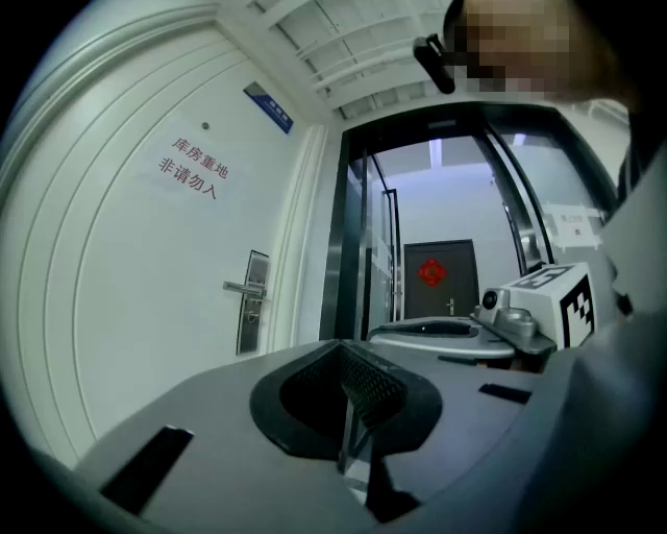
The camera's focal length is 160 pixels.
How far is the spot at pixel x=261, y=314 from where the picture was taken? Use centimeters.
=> 44.4 cm.
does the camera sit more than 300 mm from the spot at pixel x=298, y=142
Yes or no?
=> Yes.
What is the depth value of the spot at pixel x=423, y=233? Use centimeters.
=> 343.3 cm.
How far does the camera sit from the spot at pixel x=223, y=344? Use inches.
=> 13.2 in.
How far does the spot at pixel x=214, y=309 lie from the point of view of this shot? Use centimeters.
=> 32.9 cm.
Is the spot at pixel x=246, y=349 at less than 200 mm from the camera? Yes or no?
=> No.
